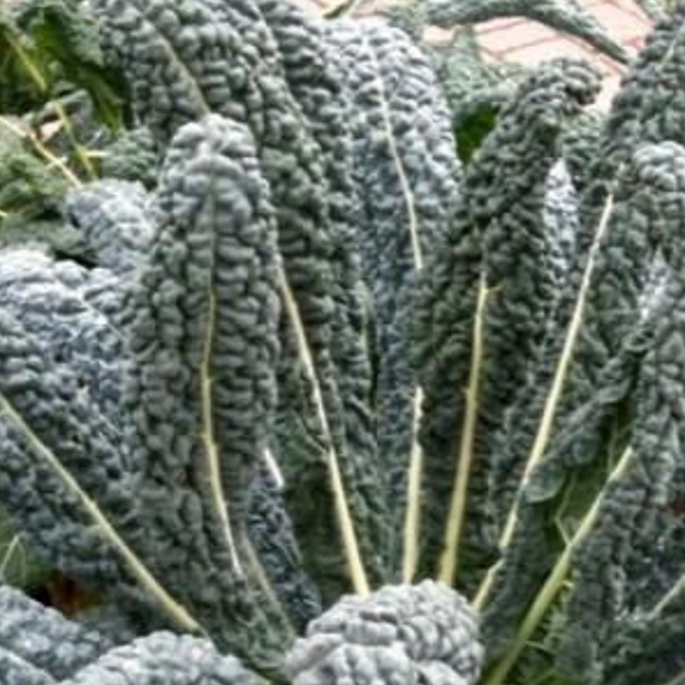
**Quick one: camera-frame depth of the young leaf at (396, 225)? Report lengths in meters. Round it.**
1.2m

